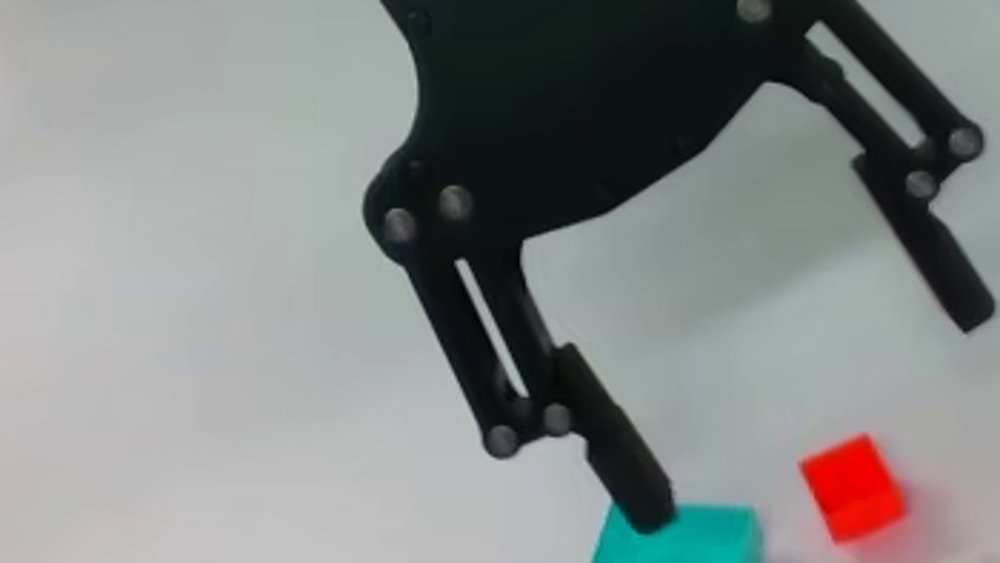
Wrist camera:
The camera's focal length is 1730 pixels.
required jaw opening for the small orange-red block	1.6 cm
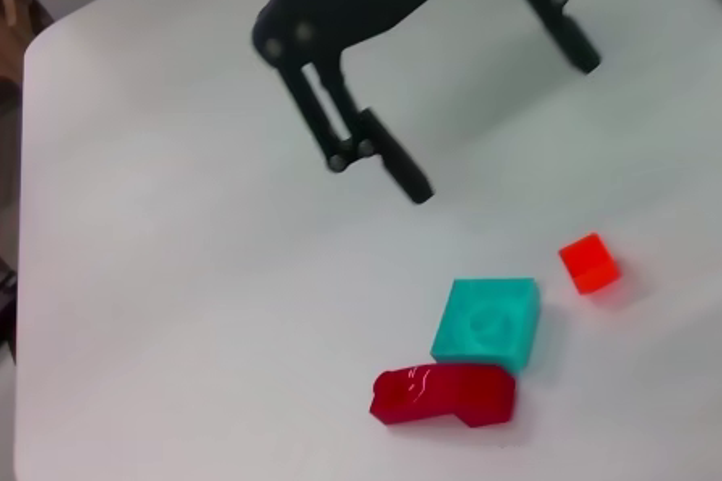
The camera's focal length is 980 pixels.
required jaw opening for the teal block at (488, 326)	3.3 cm
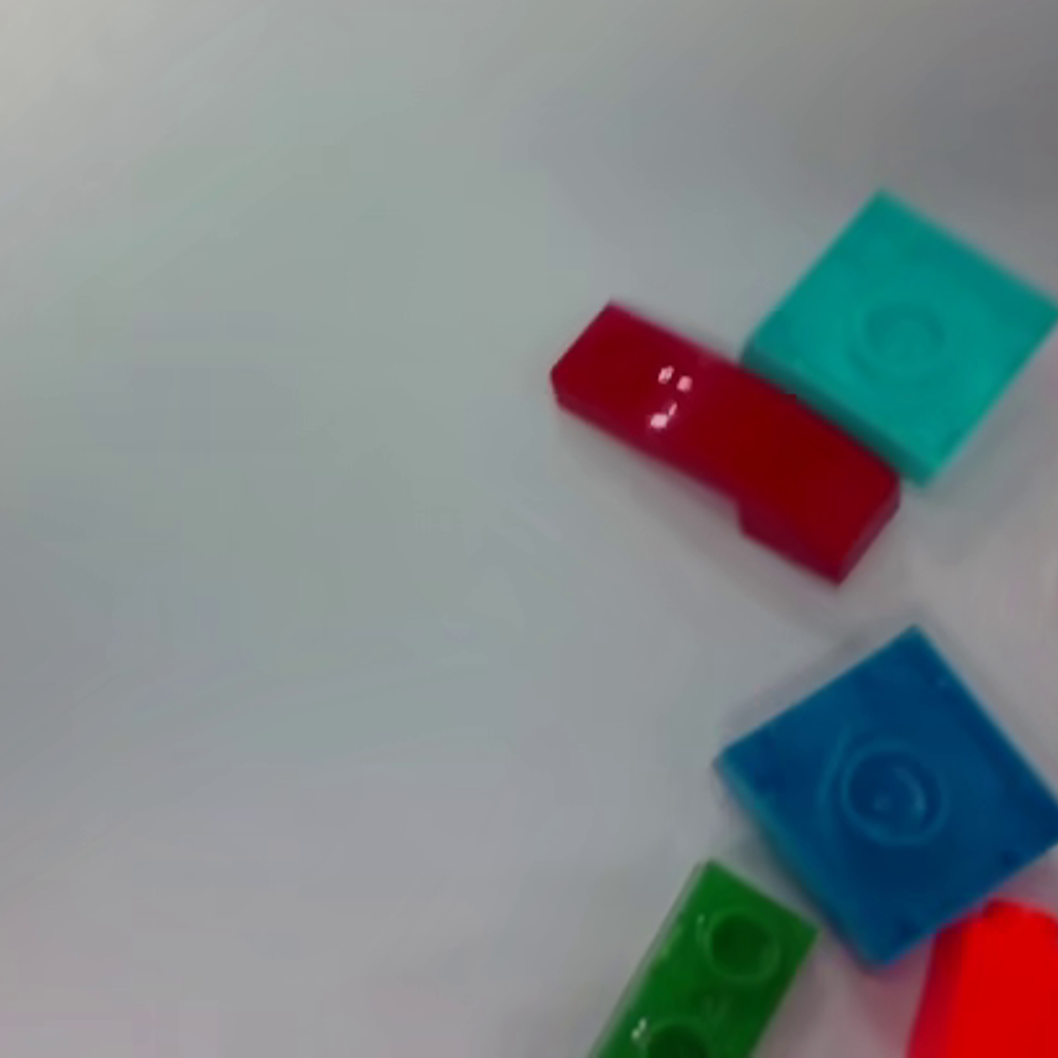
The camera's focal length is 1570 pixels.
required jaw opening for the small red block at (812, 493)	1.7 cm
